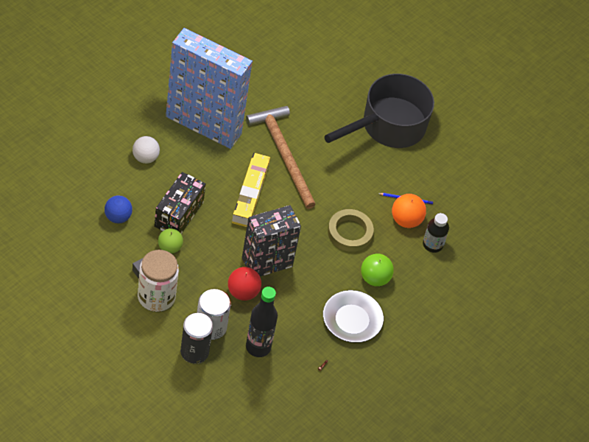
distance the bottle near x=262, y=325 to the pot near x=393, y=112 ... 0.84m
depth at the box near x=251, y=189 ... 4.22m
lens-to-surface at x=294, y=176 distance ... 4.28m
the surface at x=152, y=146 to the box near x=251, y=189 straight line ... 0.27m
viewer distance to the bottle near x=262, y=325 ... 3.88m
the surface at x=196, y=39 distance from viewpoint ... 4.15m
